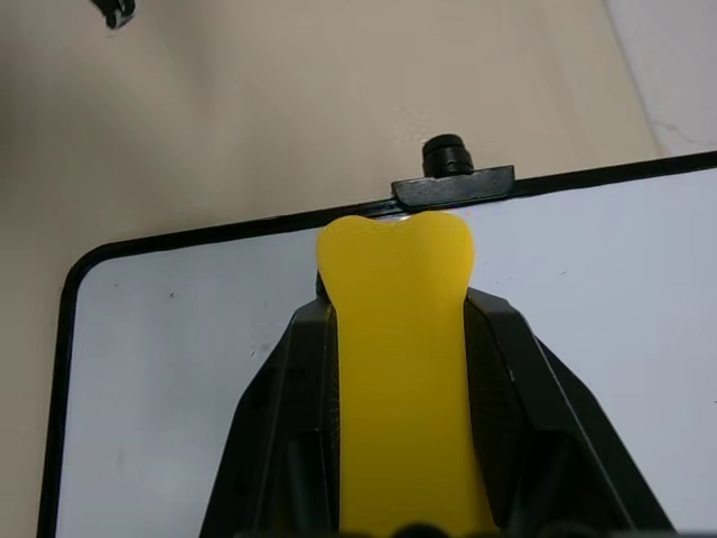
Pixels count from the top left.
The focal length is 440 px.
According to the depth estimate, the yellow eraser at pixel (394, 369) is 9 centimeters from the camera.
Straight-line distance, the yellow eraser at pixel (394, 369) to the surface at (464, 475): 2 centimeters.
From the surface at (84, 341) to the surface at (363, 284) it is 7 centimeters.
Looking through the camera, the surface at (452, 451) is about 8 centimeters away.
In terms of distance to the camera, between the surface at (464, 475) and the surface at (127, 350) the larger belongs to the surface at (127, 350).
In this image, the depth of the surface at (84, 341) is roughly 11 centimeters.
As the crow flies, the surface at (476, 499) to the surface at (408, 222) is 5 centimeters.
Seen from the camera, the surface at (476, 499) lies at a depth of 8 centimeters.
